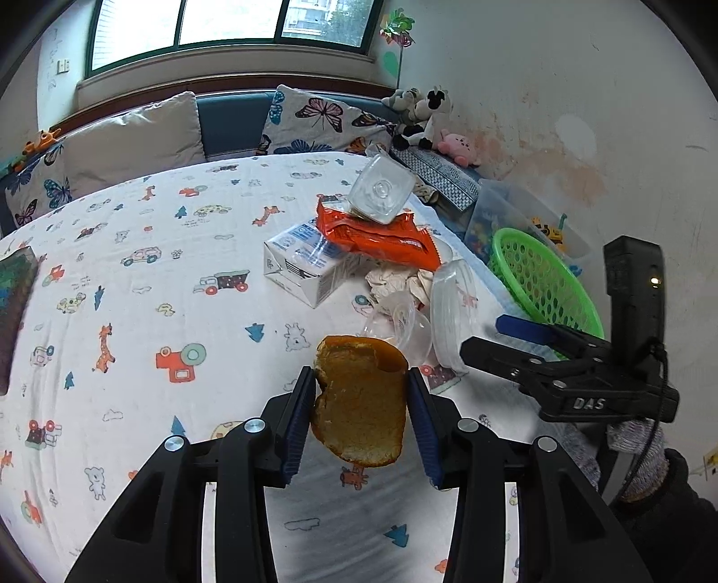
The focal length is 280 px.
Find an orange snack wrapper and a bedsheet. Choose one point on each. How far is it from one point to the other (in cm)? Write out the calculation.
Orange snack wrapper: at (397, 241), depth: about 22.0 cm
Bedsheet: at (155, 331), depth: about 19.2 cm
Offset in the image plane: about 22.0 cm
Depth offset = 22.0 - 19.2 = 2.8 cm
Distance = sqrt(offset in the image plane^2 + depth offset^2) = sqrt(22.0^2 + 2.8^2) = 22.2 cm
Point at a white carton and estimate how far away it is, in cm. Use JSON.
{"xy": [303, 262], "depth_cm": 22.2}
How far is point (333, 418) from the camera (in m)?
0.108
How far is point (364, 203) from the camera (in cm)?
22.3
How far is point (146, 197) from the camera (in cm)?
31.3
